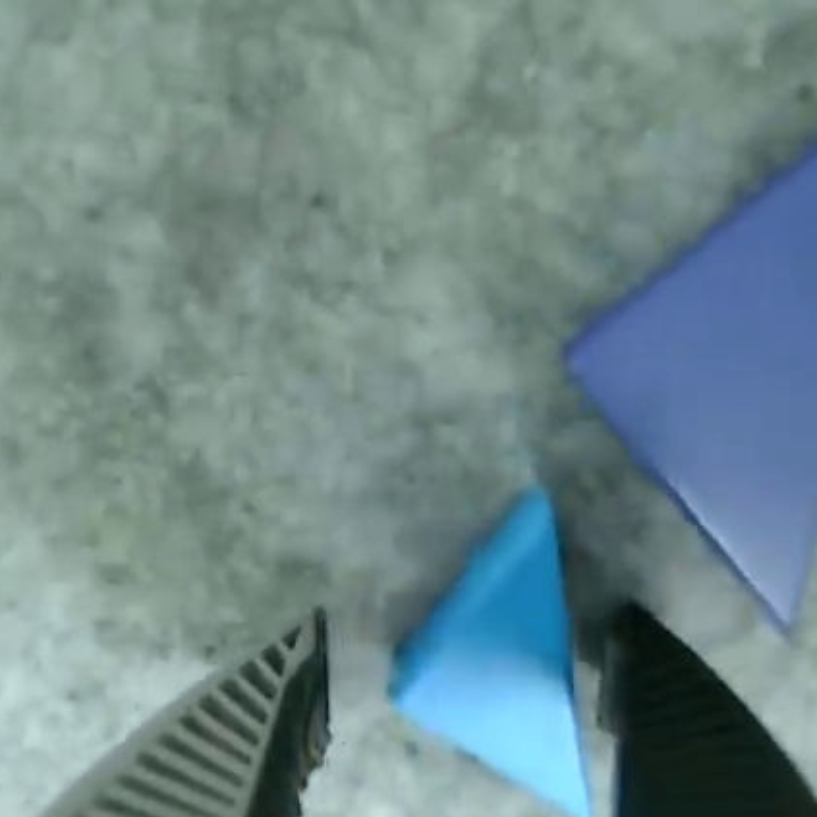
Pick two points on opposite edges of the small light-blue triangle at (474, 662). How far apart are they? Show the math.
Physical size ≈ 2.3 cm
Edges: (393, 671), (571, 653)
Size in the image = sqrt((571 - 393)^2 + (671 - 653)^2) = 179 px
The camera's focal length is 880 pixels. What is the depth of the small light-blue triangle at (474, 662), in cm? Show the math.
Distance from the camera = focal length * physical size / size in the image = 880 * 2.3 / 179 = 11.3 cm
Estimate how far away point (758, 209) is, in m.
0.096
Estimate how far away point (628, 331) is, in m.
0.100
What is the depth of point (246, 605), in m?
0.114
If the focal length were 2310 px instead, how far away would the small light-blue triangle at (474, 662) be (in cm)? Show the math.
Distance from the camera = focal length * physical size / size in the image = 2310 * 2.3 / 179 = 29.7 cm
